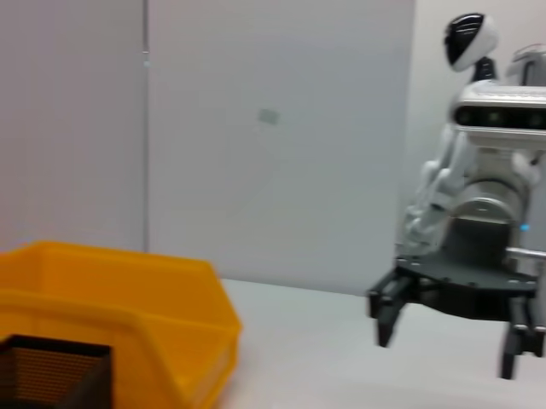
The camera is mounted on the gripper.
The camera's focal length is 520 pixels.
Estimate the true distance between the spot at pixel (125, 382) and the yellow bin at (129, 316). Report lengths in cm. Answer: 5.5
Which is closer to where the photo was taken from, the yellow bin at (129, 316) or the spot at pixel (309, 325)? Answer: yellow bin at (129, 316)
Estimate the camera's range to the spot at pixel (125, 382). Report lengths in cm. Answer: 38.4
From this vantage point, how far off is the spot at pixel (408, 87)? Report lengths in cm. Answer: 74.9
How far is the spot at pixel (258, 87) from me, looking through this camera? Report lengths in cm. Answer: 78.5
